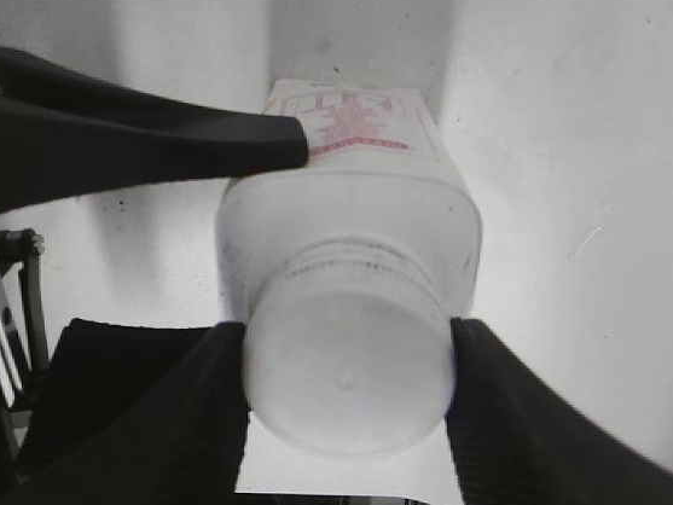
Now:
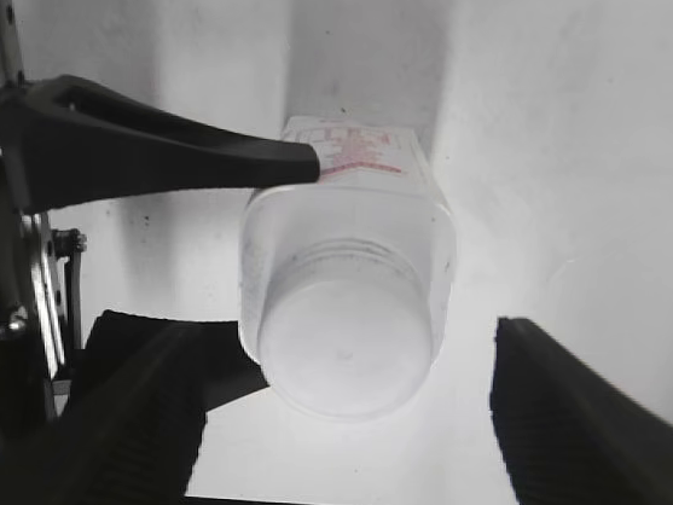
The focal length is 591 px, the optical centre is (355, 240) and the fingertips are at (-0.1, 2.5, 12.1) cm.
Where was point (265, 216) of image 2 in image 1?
[245, 213]
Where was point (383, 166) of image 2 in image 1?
[386, 141]
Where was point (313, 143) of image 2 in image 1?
[301, 114]
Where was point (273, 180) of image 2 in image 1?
[252, 167]
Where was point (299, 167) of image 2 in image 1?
[282, 149]
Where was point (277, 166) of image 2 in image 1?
[255, 149]
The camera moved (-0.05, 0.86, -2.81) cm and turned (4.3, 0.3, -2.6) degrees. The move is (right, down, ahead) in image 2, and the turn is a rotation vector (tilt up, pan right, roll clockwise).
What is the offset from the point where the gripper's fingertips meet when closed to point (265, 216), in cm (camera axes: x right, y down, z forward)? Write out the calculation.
Same point in image 1: (245, 213)
Lens distortion: small
With the camera's turn undone = (245, 213) rotated by (-4.3, -0.3, 2.6) degrees = (242, 252)
Disparity in y = 252 − 216 = 36 px
Pixels from centre = 252 − 240 = 12 px
Depth = (focal length × move down − pixels from centre × move ahead) / disparity = (591 × 0.86 − 12 × (-2.81)) / 36 = (508.26 − (-33.72)) / 36 = 541.98 / 36 = 15.1 cm
Right of the camera = (x − centre x) × depth / focal length = (265 − 355) × 15.1 / 591 = -2.3 cm
Down from the camera = (y − centre y) × depth / focal length = (216 − 240) × 15.1 / 591 = -0.6 cm
From the fingertips = (right, down, depth) − fingertips = (-2.3, -0.6, 15.1) − (-0.1, 2.5, 12.1) = (-2.2, -3.1, 3.0) cm
Between the fingers? no
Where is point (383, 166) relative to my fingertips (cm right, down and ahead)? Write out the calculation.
Same point in image 1: (386, 141)
Lens distortion: small
With the camera's turn undone = (386, 141) rotated by (-4.3, -0.3, 2.6) degrees = (386, 188)
Disparity in y = 188 − 166 = 22 px
Pixels from centre = 188 − 240 = -52 px
Depth = (focal length × move down − pixels from centre × move ahead) / disparity = (591 × 0.86 − (-52) × (-2.81)) / 22 = (508.26 − 146.12) / 22 = 362.14 / 22 = 16.5 cm
Right of the camera = (x − centre x) × depth / focal length = (383 − 355) × 16.5 / 591 = 0.8 cm
Down from the camera = (y − centre y) × depth / focal length = (166 − 240) × 16.5 / 591 = -2.1 cm
From the fingertips = (right, down, depth) − fingertips = (0.8, -2.1, 16.5) − (-0.1, 2.5, 12.1) = (0.9, -4.6, 4.4) cm
Between the fingers? no
